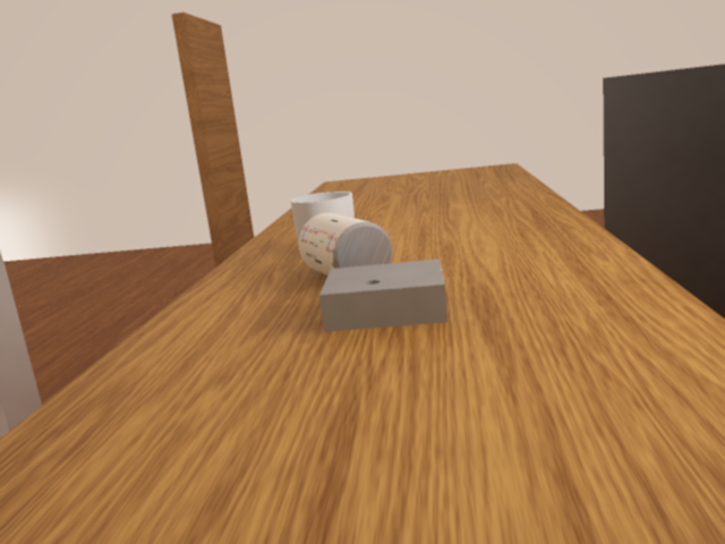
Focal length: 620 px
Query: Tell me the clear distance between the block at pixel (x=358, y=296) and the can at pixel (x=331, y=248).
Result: 2.3 cm.
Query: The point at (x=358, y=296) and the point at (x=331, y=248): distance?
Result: 12.9 cm.
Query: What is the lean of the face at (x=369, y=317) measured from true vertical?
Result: 0°.
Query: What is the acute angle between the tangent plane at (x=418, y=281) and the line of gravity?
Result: 89°.
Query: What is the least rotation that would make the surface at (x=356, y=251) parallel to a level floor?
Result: 90°.
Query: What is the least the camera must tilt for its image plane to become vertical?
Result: 15°.
